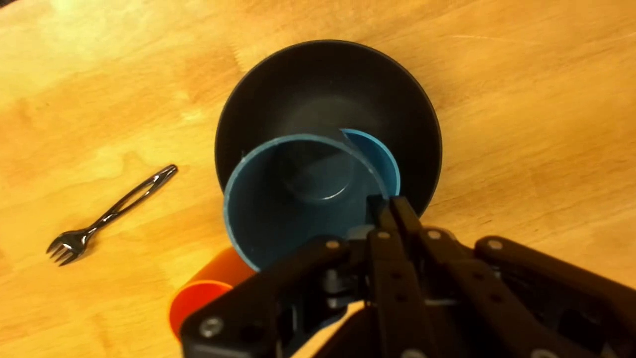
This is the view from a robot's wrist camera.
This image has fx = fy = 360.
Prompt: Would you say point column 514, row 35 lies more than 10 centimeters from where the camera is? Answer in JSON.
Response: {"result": true}

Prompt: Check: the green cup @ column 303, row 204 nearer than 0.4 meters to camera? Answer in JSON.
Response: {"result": true}

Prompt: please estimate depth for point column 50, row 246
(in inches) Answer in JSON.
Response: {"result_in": 14.8}

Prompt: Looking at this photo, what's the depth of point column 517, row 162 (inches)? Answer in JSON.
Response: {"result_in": 13.0}

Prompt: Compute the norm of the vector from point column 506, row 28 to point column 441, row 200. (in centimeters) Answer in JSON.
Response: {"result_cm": 15.6}

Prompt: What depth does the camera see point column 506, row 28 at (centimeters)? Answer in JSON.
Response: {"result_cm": 30.1}

